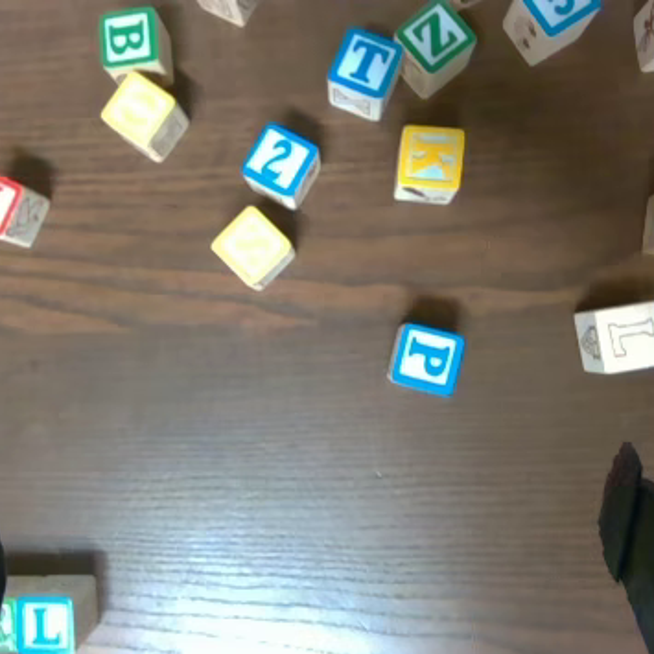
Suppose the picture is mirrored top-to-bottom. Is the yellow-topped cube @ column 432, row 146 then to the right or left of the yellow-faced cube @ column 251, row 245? right
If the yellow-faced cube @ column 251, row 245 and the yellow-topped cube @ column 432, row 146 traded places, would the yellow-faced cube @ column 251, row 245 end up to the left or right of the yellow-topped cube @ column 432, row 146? right
